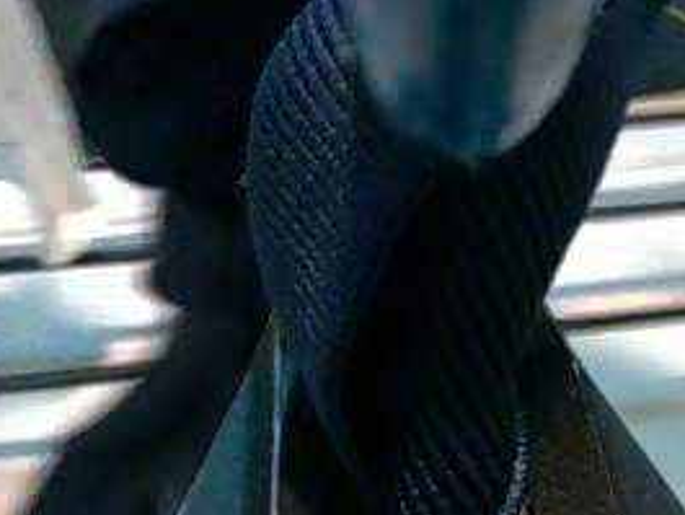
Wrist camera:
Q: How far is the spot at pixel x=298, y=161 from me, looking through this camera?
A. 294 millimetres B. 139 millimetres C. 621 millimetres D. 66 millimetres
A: D
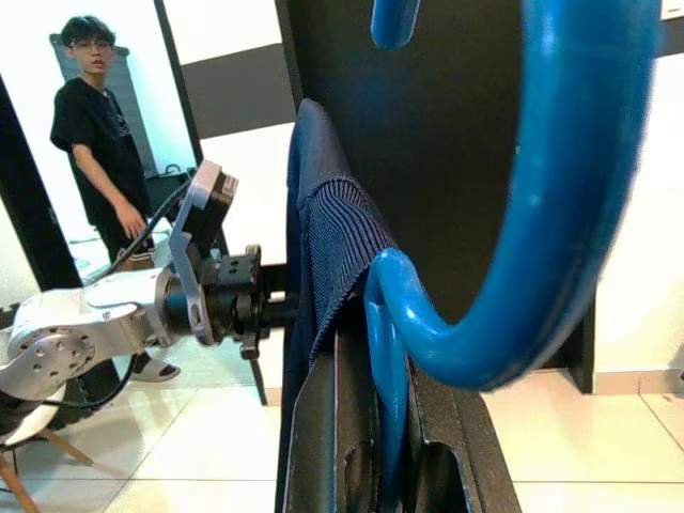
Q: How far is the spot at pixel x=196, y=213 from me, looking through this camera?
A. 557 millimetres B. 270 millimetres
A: B
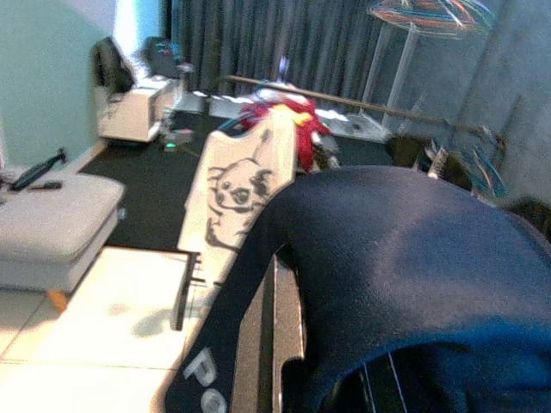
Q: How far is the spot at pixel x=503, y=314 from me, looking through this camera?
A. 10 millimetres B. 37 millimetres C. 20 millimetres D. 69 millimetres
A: D
